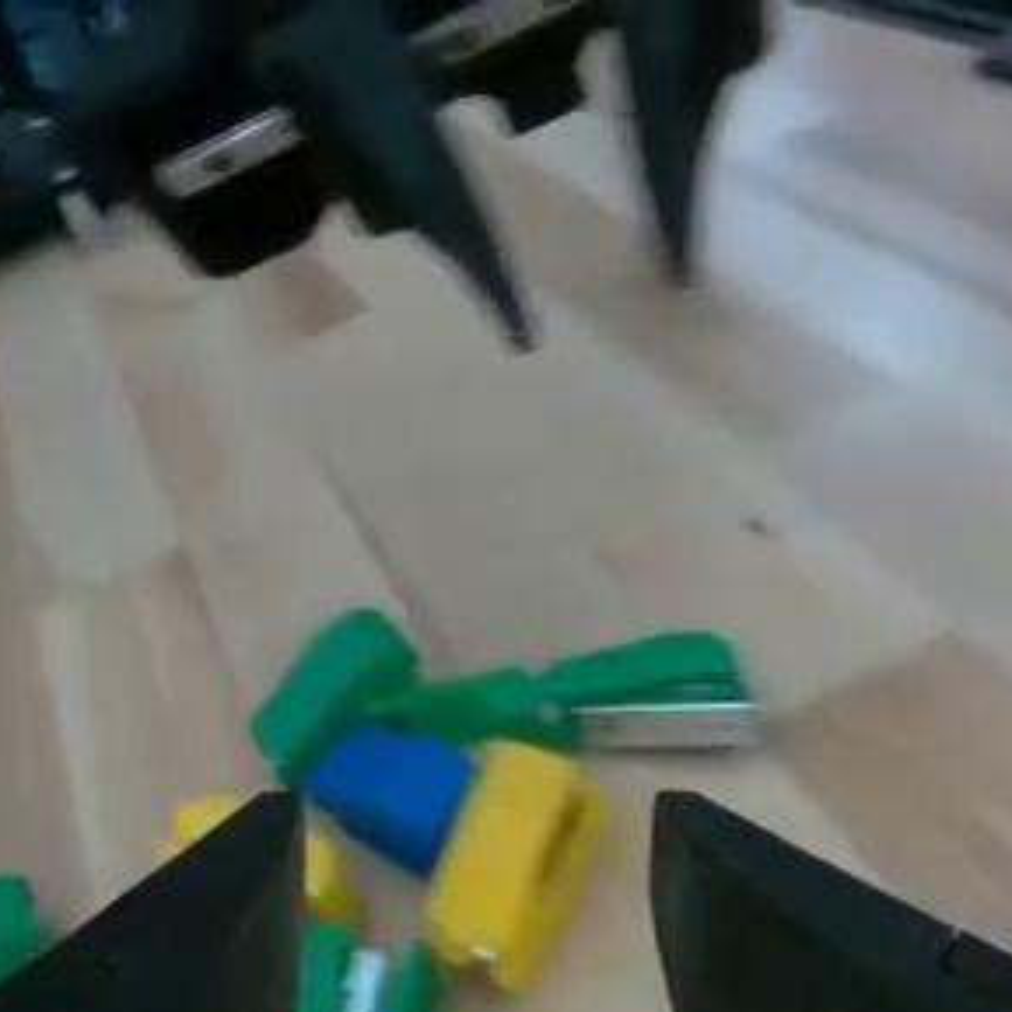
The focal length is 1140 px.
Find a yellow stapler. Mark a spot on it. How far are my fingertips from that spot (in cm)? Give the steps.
Where the fingertips would meet: at (487, 839), depth ≈ 11.0 cm
Yellow stapler: at (534, 821), depth ≈ 19.1 cm
Ahead = object depth − fingertip depth = 19.1 − 11.0 = 8.1 cm
Right of the fingertips ≈ 1.5 cm
Down from the fingertips ≈ 1.1 cm
Straight-line distance = √(ahead² + right² + down²) = √(8.1² + 1.5² + 1.1²) = 8.3 cm
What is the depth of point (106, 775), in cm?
26.1
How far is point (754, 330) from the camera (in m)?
0.309
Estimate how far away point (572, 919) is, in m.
0.199
